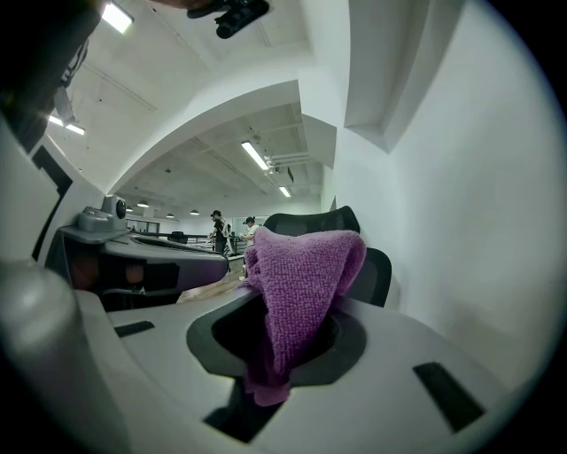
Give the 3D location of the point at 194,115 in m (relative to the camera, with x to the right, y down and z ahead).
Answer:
(-0.854, -1.079, 0.974)

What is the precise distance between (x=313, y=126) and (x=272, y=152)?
3059mm

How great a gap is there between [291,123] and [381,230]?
270.6 cm

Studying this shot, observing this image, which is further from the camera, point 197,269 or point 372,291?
point 372,291

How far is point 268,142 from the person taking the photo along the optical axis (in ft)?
9.473

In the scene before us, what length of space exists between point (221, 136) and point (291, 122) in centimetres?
165.4

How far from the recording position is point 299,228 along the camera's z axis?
52.4 centimetres

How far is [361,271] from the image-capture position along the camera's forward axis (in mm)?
375

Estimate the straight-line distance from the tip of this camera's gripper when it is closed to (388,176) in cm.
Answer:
58.0

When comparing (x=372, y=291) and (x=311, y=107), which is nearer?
(x=372, y=291)

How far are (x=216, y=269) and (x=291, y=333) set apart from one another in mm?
76

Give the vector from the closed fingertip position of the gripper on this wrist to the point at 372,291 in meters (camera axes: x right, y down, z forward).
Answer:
(0.285, 0.150, 0.222)

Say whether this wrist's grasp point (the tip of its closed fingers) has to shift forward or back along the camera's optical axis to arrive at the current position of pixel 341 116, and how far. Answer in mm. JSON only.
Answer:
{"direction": "forward", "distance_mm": 350}

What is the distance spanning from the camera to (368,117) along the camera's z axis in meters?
0.397

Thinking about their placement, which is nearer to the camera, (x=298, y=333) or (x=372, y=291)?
(x=298, y=333)

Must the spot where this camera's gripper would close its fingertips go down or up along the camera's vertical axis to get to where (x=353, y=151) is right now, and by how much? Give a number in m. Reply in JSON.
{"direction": "up", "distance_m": 0.353}

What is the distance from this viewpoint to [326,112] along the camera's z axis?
0.520 metres

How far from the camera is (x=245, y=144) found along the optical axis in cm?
248.3

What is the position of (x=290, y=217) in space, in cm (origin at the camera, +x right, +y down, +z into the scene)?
(4.4, -2.6, 57.8)

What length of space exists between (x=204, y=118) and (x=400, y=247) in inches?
69.08

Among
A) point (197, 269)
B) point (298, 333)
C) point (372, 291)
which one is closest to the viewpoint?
point (298, 333)

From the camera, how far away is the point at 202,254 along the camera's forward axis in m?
0.098

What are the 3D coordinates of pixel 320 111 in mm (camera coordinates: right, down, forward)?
(200, -559, 532)

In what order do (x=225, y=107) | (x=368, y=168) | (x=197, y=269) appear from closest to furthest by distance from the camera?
(x=197, y=269)
(x=368, y=168)
(x=225, y=107)

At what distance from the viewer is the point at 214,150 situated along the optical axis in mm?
3069

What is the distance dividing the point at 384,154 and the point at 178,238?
12.888ft

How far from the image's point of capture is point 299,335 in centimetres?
6.2
